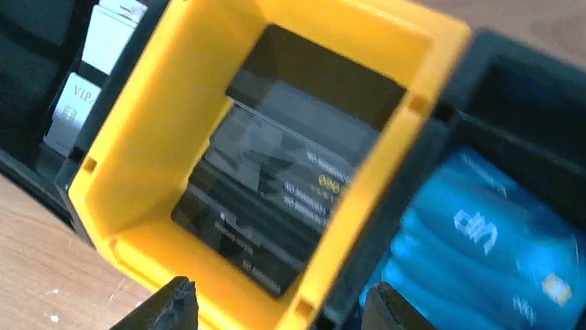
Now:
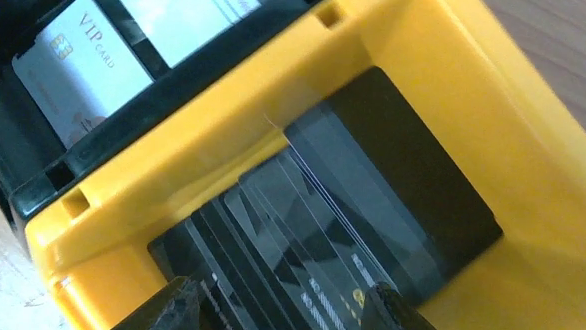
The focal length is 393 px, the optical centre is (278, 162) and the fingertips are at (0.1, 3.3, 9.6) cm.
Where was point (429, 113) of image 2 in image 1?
[322, 36]
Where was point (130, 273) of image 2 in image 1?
[169, 241]
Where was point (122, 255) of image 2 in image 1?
[156, 229]
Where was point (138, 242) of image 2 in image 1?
[162, 215]
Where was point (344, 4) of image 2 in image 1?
out of view
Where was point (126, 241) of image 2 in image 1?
[151, 213]
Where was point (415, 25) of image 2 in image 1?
out of view
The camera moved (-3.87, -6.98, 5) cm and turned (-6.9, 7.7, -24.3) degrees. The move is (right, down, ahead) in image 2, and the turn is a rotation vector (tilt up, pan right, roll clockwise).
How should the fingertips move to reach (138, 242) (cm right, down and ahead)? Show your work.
Match in image 1: (162, 215)
Lens distortion: small
Without the rotation = (162, 215) rotated by (6.9, -7.7, 24.3) degrees = (101, 104)
Disparity in y = 104 − 242 = -138 px
Pixels from centre = 104 − 162 = -58 px
Depth = (focal length × move down − pixels from centre × move ahead) / disparity = (393 × (-6.98) − (-58) × 5) / (-138) = (-2743.14 − (-290)) / (-138) = -2453.14 / (-138) = 17.8 cm
Right of the camera = (x − centre x) × depth / focal length = (138 − 278) × 17.8 / 393 = -6.3 cm
Down from the camera = (y − centre y) × depth / focal length = (242 − 162) × 17.8 / 393 = 3.6 cm
From the fingertips = (right, down, depth) − fingertips = (-6.3, 3.6, 17.8) − (0.1, 3.3, 9.6) = (-6.4, 0.3, 8.2) cm
Between the fingers? no
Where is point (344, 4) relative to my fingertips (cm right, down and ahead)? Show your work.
Match in image 1: out of view, so can't triangulate
Depth ≈ 10.8 cm
Right of the camera = (x − centre x) × depth / focal length = (344 − 278) × 10.8 / 393 = 1.8 cm
Down from the camera = (y − centre y) × depth / focal length = (4 − 162) × 10.8 / 393 = -4.3 cm
From the fingertips = (right, down, depth) − fingertips = (1.8, -4.3, 10.8) − (0.1, 3.3, 9.6) = (1.7, -7.6, 1.2) cm
Between the fingers? no
